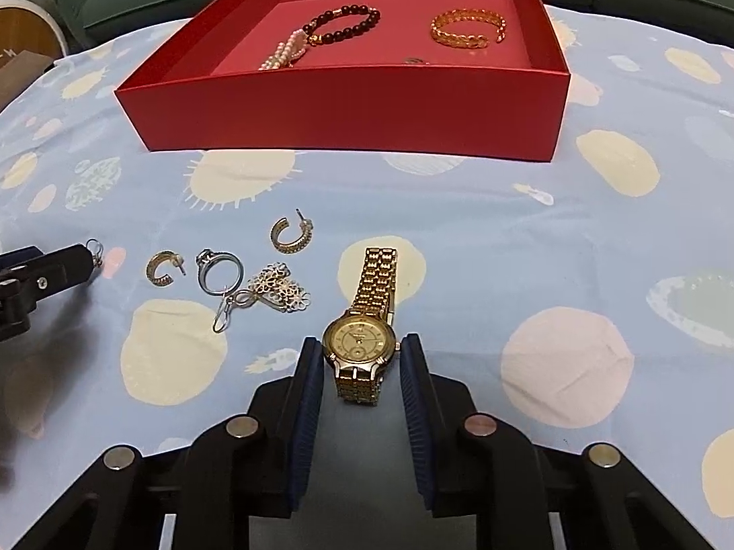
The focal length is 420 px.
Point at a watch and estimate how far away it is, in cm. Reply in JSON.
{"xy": [360, 339], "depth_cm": 12.4}
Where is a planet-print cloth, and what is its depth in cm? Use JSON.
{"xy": [681, 291], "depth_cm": 12.9}
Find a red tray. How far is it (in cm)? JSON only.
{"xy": [199, 94], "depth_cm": 19.2}
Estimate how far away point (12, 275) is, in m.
0.122
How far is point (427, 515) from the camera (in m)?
0.102
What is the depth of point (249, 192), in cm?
19.8
